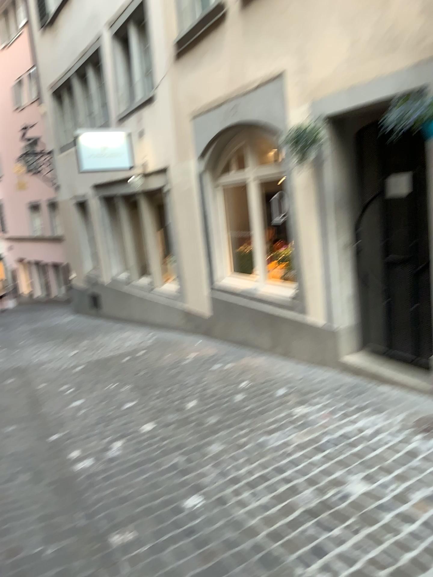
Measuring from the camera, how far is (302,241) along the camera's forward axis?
174 inches

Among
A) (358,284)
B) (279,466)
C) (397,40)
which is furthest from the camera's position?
(358,284)

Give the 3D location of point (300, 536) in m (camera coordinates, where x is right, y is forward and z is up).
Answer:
(0.38, 2.18, -1.14)

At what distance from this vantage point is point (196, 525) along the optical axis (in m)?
2.40

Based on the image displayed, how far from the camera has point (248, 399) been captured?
3.91 metres

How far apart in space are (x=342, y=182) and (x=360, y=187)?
0.50 ft

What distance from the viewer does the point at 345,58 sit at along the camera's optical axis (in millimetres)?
3525

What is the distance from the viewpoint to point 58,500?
9.32 feet

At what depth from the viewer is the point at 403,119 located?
132 inches

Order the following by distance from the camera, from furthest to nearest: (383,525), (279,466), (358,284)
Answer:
(358,284), (279,466), (383,525)

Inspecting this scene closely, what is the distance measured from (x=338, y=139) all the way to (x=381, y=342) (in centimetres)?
175

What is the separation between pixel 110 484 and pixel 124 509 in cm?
33

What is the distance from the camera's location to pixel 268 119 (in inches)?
181

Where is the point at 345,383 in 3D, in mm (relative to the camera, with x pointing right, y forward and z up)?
(1023, 3834, -772)

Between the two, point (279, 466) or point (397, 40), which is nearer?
point (279, 466)

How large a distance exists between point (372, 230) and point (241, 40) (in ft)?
7.06

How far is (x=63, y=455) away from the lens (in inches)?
136

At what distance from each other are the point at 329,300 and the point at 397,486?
6.56 ft

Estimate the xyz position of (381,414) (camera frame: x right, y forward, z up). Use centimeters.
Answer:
(109, 319, -85)

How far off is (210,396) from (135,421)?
0.67 metres

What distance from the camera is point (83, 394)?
4750mm

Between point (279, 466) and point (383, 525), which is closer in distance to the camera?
point (383, 525)
